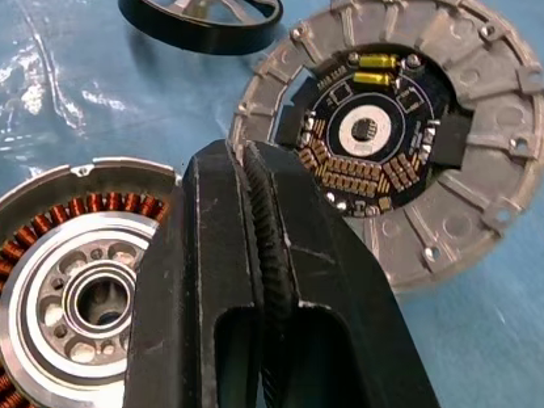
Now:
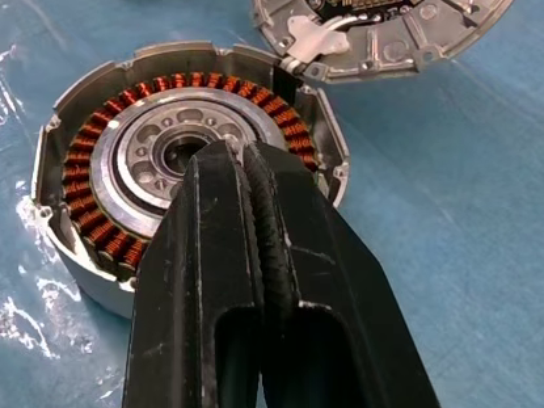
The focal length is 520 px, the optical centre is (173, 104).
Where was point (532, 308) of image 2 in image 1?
out of view
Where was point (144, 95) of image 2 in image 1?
[90, 210]
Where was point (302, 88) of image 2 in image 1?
hidden
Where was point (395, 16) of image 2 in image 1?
[359, 213]
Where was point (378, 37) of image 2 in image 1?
hidden
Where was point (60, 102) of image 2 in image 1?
[1, 202]
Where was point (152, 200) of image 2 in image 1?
[46, 347]
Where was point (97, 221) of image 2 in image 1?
out of view
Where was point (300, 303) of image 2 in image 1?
on the gripper
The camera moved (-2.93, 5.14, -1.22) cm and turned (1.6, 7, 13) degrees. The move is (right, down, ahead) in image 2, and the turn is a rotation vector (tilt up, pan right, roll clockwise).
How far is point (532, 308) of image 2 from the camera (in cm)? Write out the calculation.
Match in image 1: out of view, so can't triangulate
Estimated depth ~ 14.8 cm
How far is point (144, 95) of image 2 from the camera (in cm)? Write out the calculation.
Match in image 1: (90, 210)
Lens distortion: small
Corrected for the turn = (90, 210) rotated by (-1.6, -7, -13) degrees = (52, 252)
Parallax in y = 252 - 95 = 157 px
Pixels from centre = 252 - 104 = 148 px
Depth = (focal length * move down - pixels from centre * move ahead) / parallax = (520 * 5.14 - 148 * (-1.22)) / 157 = (2672.8 - (-180.56)) / 157 = 2853.36 / 157 = 18.2 cm
